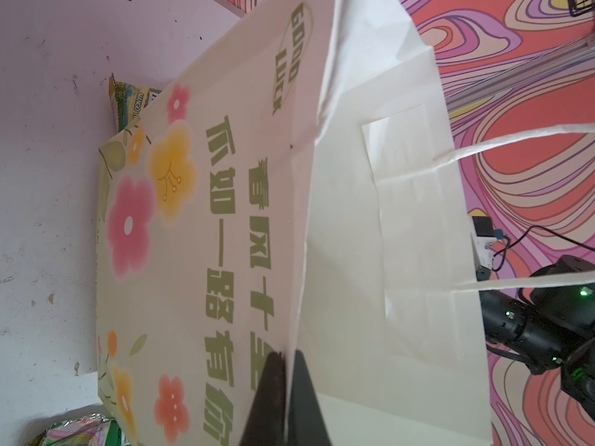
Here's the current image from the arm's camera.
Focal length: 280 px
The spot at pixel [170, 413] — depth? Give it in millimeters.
141 mm
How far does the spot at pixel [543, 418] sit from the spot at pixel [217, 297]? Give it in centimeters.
88.5 cm
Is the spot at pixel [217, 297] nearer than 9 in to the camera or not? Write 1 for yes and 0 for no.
1
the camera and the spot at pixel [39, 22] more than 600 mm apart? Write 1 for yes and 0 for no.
0
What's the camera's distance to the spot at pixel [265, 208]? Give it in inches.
3.7 in
